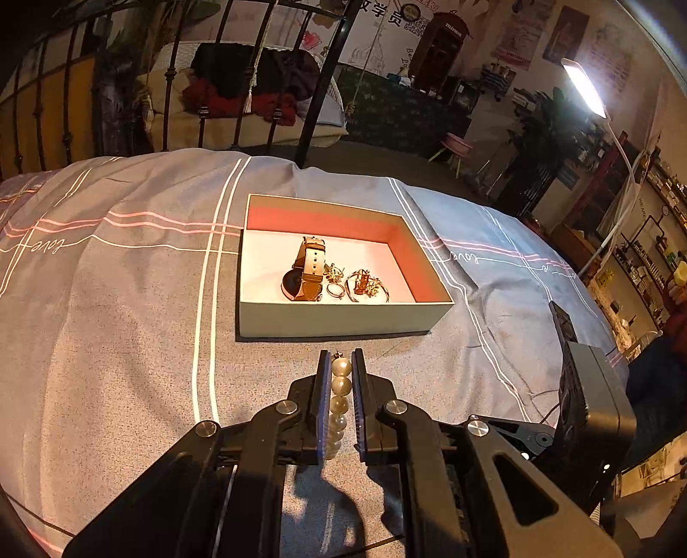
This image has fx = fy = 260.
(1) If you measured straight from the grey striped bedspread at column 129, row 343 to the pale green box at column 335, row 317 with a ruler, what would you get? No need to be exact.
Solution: approx 171 mm
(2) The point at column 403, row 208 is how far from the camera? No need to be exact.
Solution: Estimated at 453 mm.
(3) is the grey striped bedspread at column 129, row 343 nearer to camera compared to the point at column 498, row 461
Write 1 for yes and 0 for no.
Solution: 0
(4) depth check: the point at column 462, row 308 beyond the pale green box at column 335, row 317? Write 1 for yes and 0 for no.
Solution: 1
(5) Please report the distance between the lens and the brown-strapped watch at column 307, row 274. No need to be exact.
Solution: It's about 214 mm away.
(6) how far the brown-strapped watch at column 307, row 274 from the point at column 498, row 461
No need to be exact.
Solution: Estimated: 187 mm.
